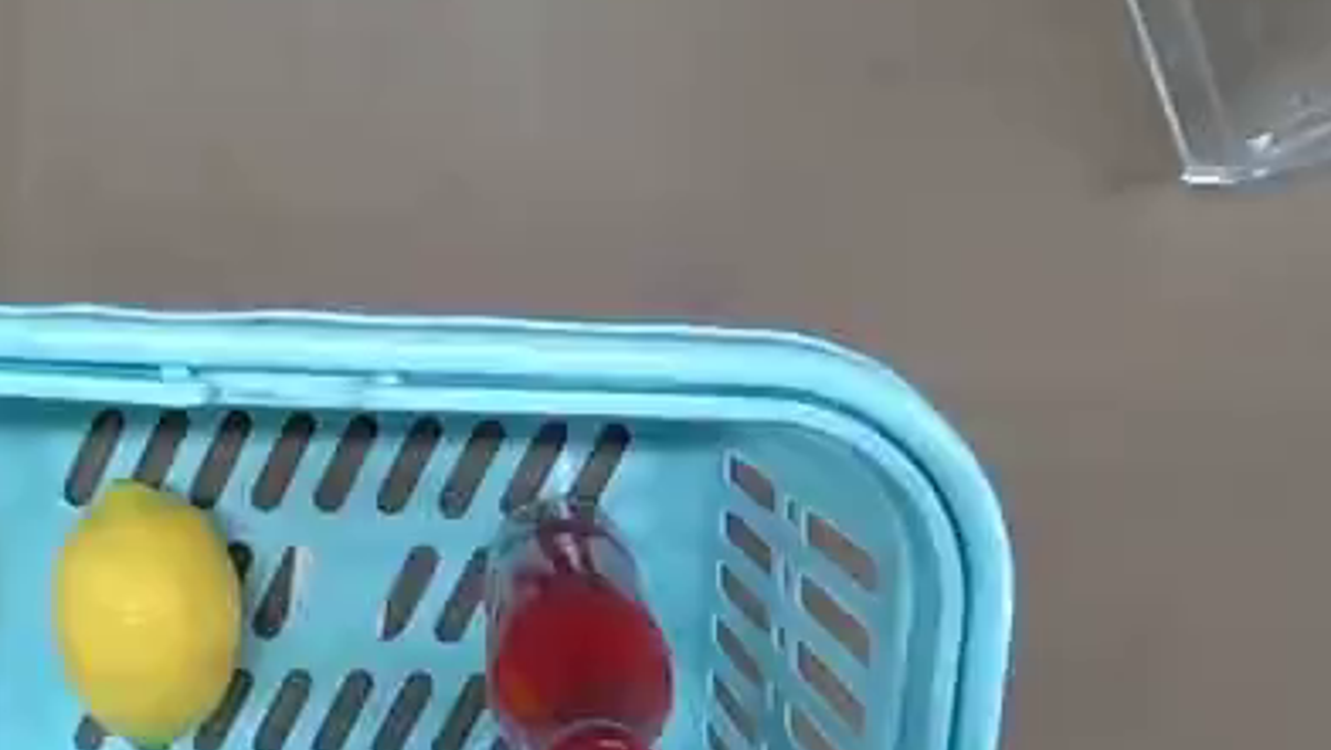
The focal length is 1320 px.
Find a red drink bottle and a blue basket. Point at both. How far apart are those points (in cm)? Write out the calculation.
Red drink bottle: pixel (575, 673), depth ~ 33.6 cm
Blue basket: pixel (273, 354), depth ~ 27.2 cm
Difference in the image plane ~ 10.1 cm
Depth difference = 33.6 - 27.2 = 6.4 cm
Straight-line distance = sqrt(difference in the image plane**2 + depth difference**2) = sqrt(10.1**2 + 6.4**2) = 12.0 cm
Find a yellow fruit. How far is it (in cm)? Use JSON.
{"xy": [151, 612], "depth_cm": 40.9}
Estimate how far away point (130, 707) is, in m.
0.418
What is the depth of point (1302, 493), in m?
0.467
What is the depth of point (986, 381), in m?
0.456
